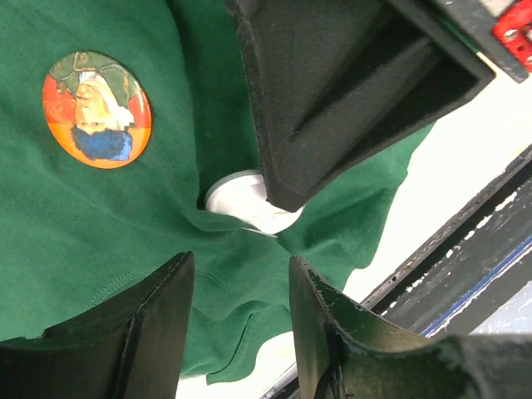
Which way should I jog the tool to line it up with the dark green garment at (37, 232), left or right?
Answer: Left
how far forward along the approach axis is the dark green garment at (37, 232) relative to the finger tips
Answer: Approx. 0.014 m
